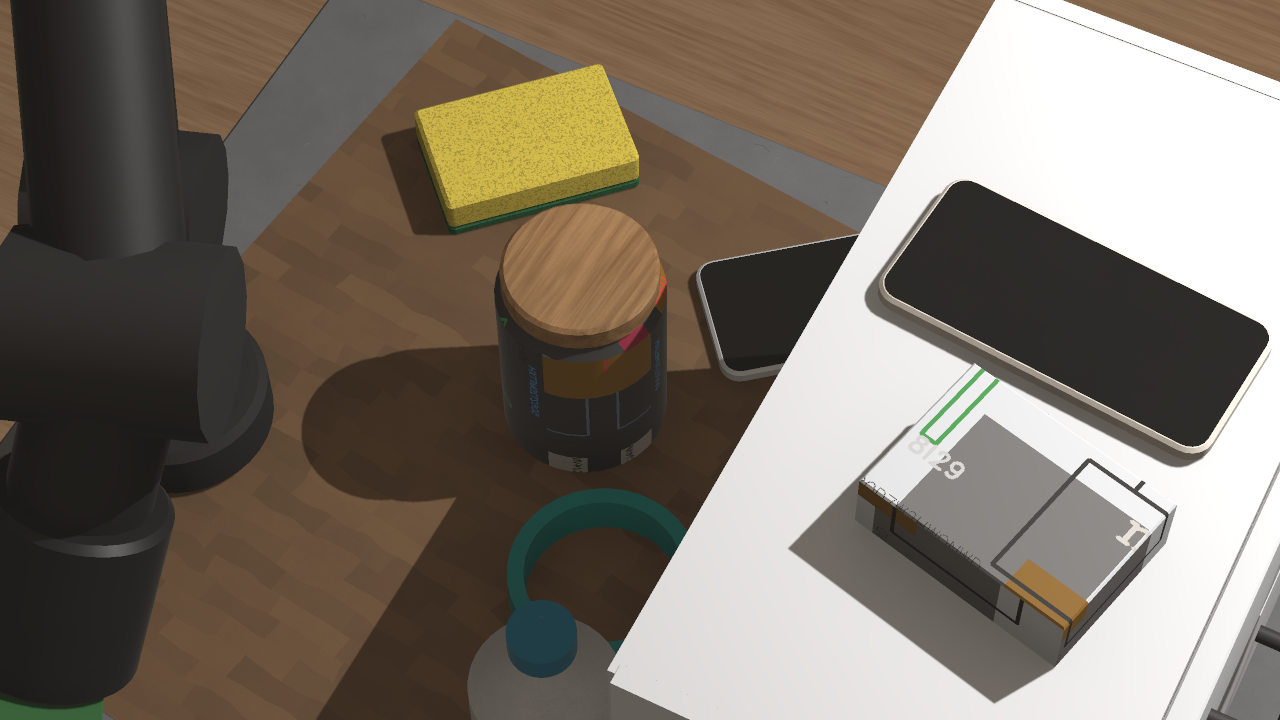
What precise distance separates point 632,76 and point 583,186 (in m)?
1.100

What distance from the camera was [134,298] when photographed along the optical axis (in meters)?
0.999

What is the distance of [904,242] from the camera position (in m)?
1.159

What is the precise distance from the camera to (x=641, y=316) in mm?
1342

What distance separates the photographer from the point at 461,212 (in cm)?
149.9

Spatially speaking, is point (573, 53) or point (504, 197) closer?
point (504, 197)

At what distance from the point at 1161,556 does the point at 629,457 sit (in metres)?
0.404

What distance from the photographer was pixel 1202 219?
1.164 meters

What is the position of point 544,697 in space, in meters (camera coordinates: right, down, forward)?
(-0.040, 0.143, 1.219)

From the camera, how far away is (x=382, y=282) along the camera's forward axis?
58.99 inches

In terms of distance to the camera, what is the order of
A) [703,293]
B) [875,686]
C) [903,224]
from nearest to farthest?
[875,686] < [903,224] < [703,293]

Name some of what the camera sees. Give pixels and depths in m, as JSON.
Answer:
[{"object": "box", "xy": [1014, 513], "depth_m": 1.055}, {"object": "sponge", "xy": [526, 148], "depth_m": 1.513}]

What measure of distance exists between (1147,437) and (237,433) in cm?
49.8

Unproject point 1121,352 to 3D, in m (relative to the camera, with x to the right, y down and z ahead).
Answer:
(0.187, -0.003, 1.120)

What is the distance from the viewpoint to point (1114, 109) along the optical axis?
3.921ft

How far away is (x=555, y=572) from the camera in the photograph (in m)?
1.404

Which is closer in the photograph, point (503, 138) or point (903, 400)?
point (903, 400)

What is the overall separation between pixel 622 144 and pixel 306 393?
0.213 meters
